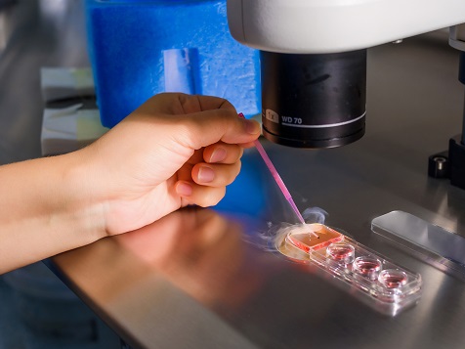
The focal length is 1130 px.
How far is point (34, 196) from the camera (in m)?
0.73
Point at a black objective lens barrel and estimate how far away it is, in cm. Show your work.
Location: (314, 98)
Edge pixels: (263, 100), (365, 96)
Span in pixels = √((365 − 263)² + (100 − 96)²) = 102 px
Physical span ≈ 6.0 cm
Distance from the camera = focal length × physical span / span in pixels = 1130 × 6.0 / 102 = 66.5 cm
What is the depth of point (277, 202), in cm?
77.4
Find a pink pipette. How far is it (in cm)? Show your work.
Location: (276, 177)
Edge pixels: (239, 112), (304, 223)
Span in pixels = √((304 − 239)² + (223 − 112)²) = 129 px
Physical span ≈ 8.6 cm
Distance from the camera = focal length × physical span / span in pixels = 1130 × 8.6 / 129 = 75.3 cm
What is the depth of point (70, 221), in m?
0.73
